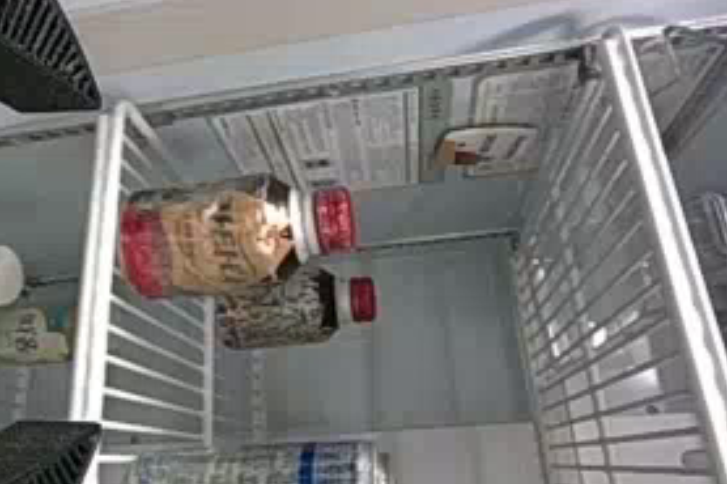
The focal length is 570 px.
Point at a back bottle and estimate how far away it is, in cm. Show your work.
Position in the image: (275, 312)
Opposite edges: (219, 314), (375, 299)
Apparent size = sqrt((375 - 219)**2 + (314 - 299)**2) = 157 px
Real size ~ 12.7 cm
Distance = focal length * real size / apparent size = 570 * 12.7 / 157 = 46.1 cm
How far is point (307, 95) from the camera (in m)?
0.364
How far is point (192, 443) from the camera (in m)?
0.418
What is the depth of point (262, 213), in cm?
29.9
